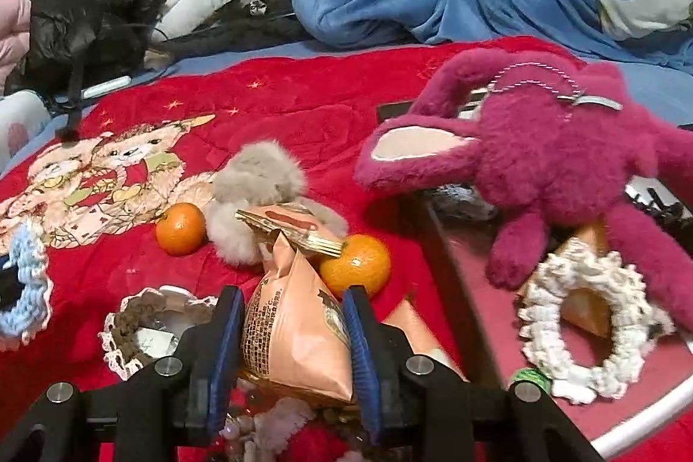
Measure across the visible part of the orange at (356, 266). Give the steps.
Real size ≈ 3.0 cm
Endpoints: (342, 250), (378, 291)
Size in the image = √((378 − 342)² + (291 − 250)²) = 55 px
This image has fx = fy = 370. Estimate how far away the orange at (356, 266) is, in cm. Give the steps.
Distance = focal length × real size / size in the image = 370 × 3.0 / 55 = 20.2 cm
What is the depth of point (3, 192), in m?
0.402
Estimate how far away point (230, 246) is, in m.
0.218
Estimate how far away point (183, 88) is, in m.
0.591
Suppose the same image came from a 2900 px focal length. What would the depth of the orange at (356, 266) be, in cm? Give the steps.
Distance = focal length × real size / size in the image = 2900 × 3.0 / 55 = 158.2 cm
